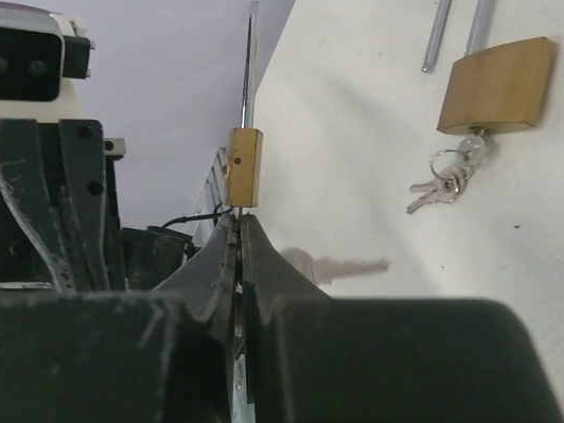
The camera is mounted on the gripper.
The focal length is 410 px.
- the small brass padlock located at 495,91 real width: 53 millimetres
